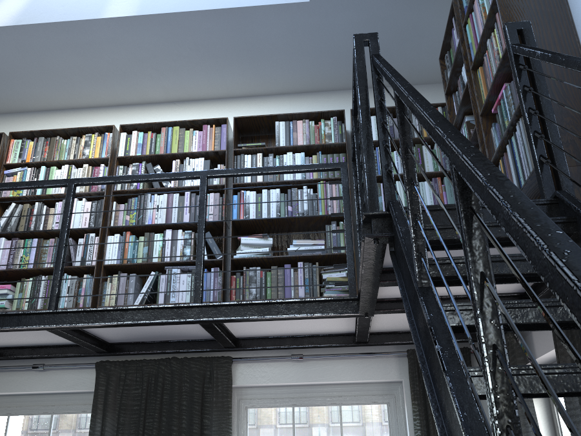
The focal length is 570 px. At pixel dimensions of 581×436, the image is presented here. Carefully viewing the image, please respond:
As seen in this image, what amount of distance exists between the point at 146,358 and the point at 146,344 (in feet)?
0.34

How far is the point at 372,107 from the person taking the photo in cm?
430

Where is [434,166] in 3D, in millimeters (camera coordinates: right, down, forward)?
(1033, -372, 4101)

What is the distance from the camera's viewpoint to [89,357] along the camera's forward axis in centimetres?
406

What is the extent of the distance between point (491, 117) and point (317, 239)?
173 centimetres

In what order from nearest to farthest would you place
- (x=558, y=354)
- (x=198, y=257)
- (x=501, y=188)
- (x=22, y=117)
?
1. (x=501, y=188)
2. (x=558, y=354)
3. (x=198, y=257)
4. (x=22, y=117)

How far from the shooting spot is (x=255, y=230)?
4221 mm

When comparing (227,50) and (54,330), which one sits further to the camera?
(227,50)

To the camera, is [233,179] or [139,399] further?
[233,179]

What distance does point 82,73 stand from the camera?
14.6 feet

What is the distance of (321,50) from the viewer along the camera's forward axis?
426 cm

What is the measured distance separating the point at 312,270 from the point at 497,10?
6.57ft

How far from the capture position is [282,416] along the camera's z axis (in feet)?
12.9

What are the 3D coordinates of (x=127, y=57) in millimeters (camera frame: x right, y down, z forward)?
(-1235, -1213, 4289)

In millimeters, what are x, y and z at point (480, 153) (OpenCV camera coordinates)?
(282, -96, 845)

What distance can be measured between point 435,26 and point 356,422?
280 cm

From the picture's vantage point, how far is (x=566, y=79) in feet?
7.43

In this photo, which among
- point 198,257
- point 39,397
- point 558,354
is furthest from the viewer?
point 39,397

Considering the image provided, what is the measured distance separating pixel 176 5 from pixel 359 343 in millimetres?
2613

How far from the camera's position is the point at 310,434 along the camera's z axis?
387 centimetres

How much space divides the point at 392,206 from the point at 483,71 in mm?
1342

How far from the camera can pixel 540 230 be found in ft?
1.88

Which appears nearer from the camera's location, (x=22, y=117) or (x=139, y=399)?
(x=139, y=399)
